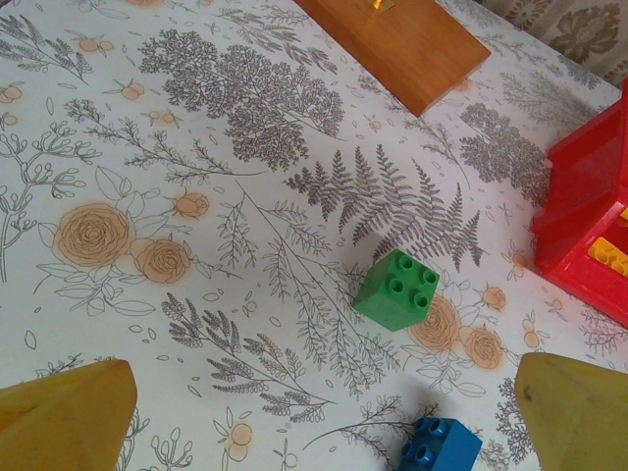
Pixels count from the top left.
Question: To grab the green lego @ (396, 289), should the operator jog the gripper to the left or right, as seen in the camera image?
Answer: right

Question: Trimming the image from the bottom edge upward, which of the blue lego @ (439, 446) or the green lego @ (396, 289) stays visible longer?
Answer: the green lego

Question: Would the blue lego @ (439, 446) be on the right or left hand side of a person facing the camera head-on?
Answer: left

